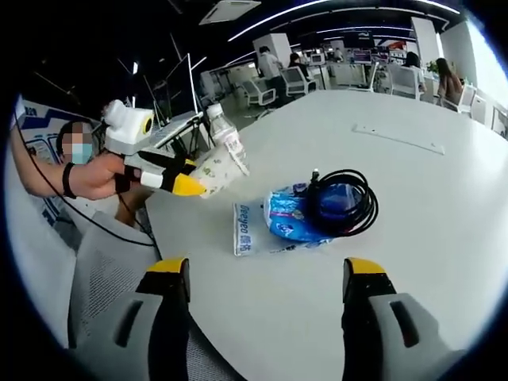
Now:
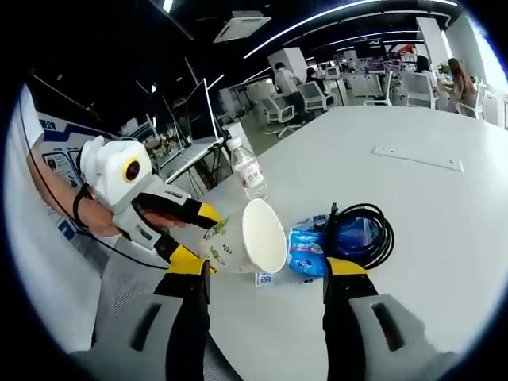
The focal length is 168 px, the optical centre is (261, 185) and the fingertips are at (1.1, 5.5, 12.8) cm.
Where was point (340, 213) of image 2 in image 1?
[322, 179]
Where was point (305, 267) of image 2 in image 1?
[287, 230]
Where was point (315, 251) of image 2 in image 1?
[296, 216]
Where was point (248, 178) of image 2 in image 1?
[228, 146]
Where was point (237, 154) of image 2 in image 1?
[217, 123]
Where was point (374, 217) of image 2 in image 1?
[357, 185]
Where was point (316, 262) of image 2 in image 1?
[298, 227]
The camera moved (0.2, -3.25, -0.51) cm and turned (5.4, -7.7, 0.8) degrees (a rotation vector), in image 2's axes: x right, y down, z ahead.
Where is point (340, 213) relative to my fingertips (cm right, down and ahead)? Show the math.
Same point in image 1: (322, 179)
Lens distortion: too large to triangulate
Depth ≈ 24.0 cm
Right of the camera ≈ 12.4 cm
Down from the camera ≈ 4.4 cm
Offset = (right, down, depth) − fingertips = (12.4, 4.4, 24.0) − (1.1, 5.5, 12.8) = (11.3, -1.1, 11.2) cm
Between the fingers? no
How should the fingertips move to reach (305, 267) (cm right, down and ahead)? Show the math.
Same point in image 1: (287, 230)
Lens distortion: too large to triangulate
Depth ≈ 19.9 cm
Right of the camera ≈ 5.9 cm
Down from the camera ≈ 10.8 cm
Offset = (right, down, depth) − fingertips = (5.9, 10.8, 19.9) − (1.1, 5.5, 12.8) = (4.8, 5.3, 7.1) cm
Between the fingers? no
